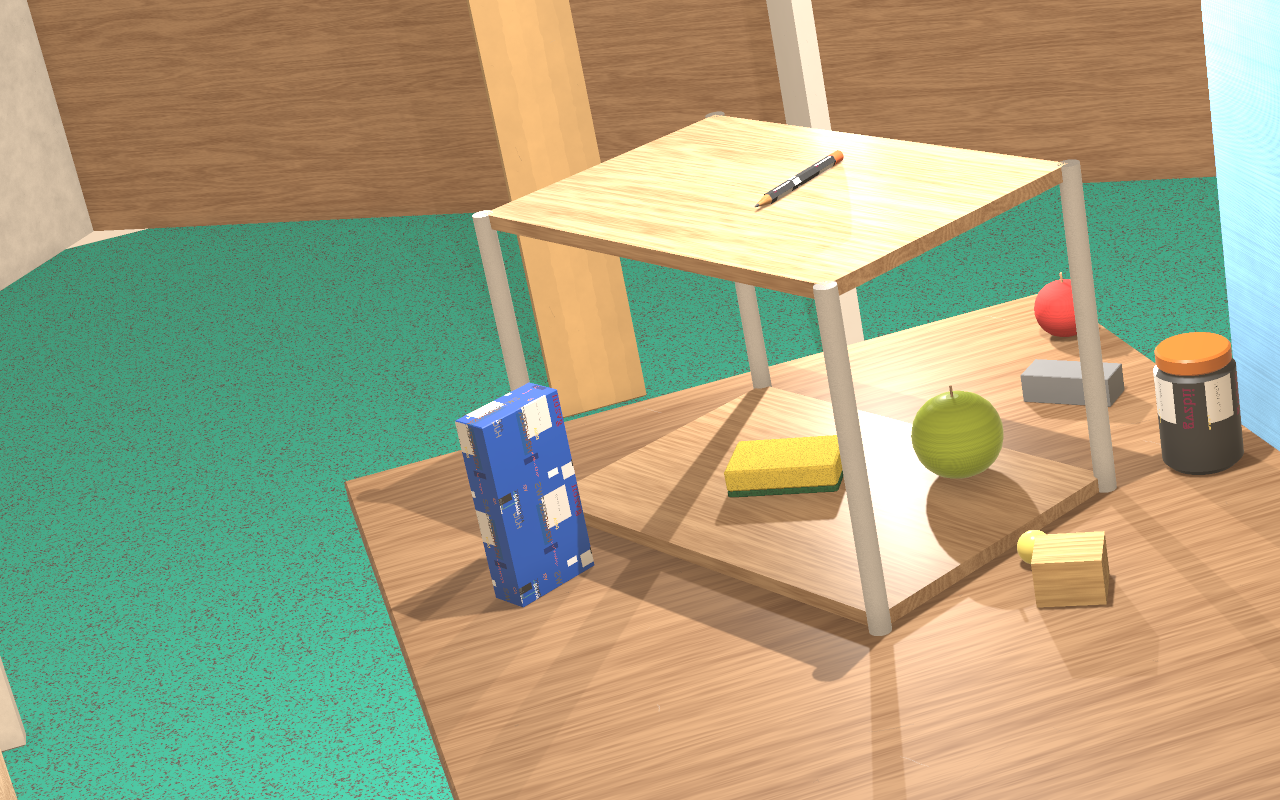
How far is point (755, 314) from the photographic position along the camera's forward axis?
2.312 m

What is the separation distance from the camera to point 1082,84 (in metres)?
5.274

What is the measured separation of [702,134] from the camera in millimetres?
2185

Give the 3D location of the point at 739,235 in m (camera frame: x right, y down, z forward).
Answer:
(0.082, -0.136, 1.897)

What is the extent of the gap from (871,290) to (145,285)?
80.36 inches

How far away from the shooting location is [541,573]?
2.028 m

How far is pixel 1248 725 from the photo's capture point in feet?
5.400

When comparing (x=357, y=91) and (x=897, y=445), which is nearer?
(x=897, y=445)

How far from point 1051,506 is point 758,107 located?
3.705 m

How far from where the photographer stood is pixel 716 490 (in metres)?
2.138

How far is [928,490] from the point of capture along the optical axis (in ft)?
6.747

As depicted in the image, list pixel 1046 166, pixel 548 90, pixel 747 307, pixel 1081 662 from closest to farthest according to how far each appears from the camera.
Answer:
pixel 1081 662 → pixel 1046 166 → pixel 747 307 → pixel 548 90

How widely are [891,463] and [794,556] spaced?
0.184m

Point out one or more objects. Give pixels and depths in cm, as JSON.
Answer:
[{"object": "sponge", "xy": [784, 467], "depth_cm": 209.3}, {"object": "block", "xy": [1070, 569], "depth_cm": 183.5}]

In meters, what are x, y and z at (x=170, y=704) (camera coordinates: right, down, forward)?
(-0.779, 0.506, 3.821)

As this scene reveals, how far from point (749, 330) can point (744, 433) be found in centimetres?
12.6

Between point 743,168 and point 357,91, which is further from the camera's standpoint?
point 357,91

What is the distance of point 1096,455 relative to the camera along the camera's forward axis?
6.587ft
